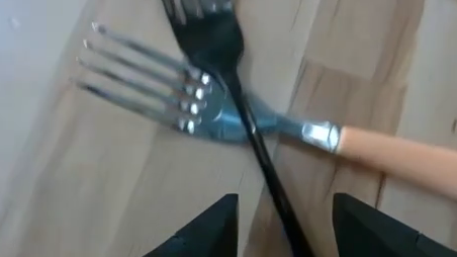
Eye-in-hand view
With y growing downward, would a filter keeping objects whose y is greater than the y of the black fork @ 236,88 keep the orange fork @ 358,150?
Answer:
yes
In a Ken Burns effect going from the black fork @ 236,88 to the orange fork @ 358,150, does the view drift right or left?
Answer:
right
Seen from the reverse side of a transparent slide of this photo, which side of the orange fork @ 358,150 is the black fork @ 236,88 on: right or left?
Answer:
right
